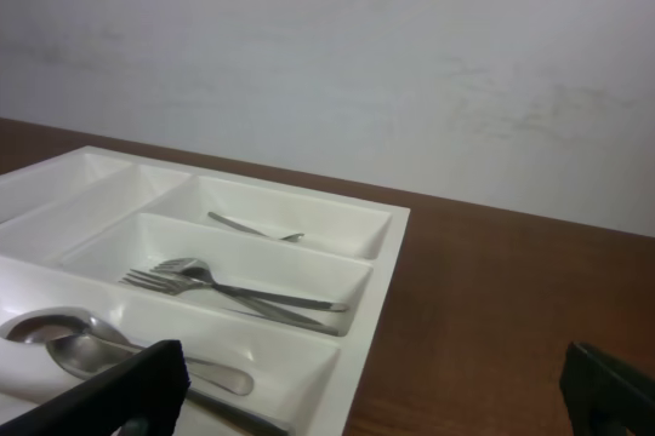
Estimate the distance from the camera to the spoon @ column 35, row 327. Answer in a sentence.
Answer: It's about 11.1 in away.
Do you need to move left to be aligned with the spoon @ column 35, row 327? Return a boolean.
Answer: true
